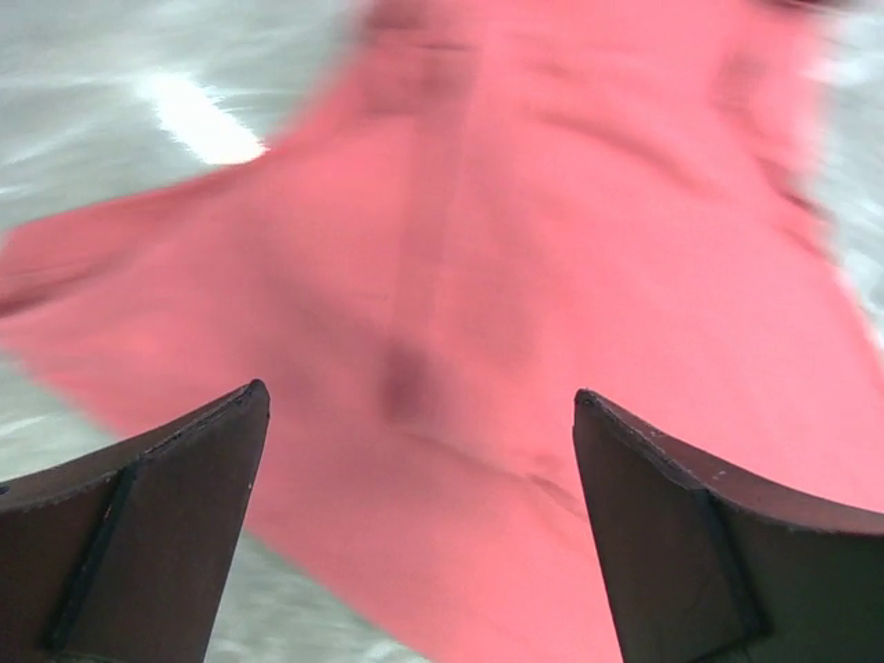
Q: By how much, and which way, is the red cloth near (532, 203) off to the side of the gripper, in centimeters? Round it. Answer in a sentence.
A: Compared with the fingertips, the red cloth near (532, 203) sits off to the side by 5 cm right.
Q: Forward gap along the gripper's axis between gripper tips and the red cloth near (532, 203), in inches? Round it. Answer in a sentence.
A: Projected onto the approach axis, the distance from the fingertips to the red cloth near (532, 203) comes to 6 in.
